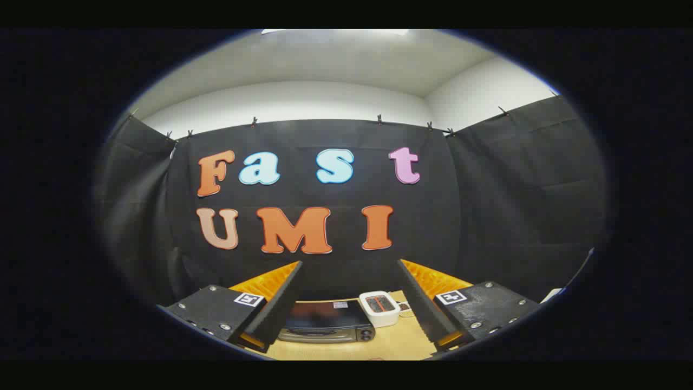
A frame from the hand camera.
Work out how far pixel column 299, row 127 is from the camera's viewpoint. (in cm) 91.5
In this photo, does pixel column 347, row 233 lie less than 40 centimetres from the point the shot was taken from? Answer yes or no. No
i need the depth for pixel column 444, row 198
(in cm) 103.7
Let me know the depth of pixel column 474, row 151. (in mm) 957
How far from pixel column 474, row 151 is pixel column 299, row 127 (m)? 1.152
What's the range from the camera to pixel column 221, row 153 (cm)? 82.5
